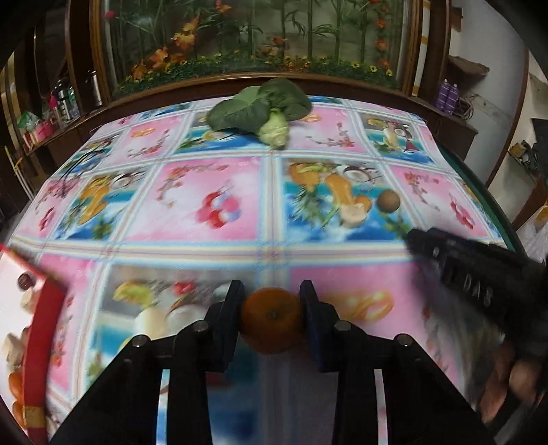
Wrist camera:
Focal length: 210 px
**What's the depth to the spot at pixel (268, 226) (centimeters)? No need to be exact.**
17 cm.

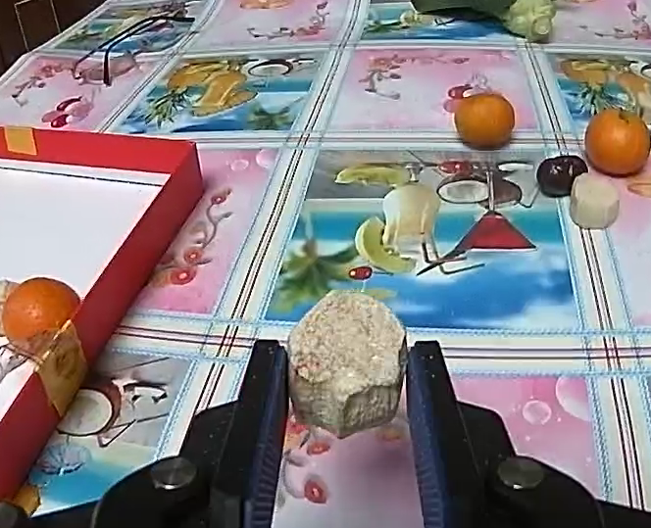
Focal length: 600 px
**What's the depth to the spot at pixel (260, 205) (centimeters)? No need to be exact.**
30 cm.

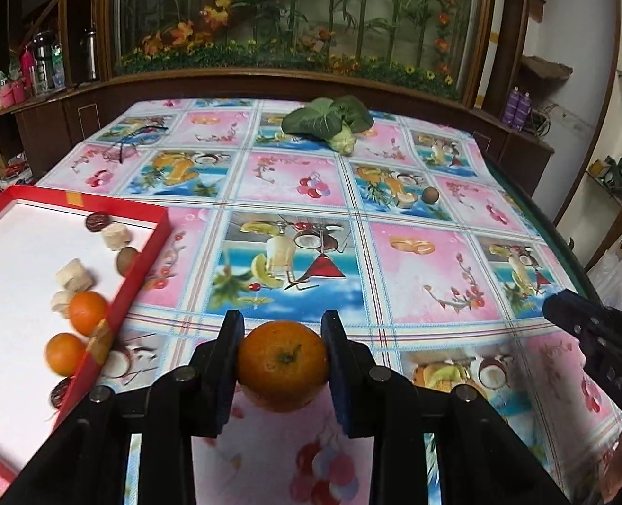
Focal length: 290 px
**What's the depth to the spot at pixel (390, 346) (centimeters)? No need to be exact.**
21 cm.

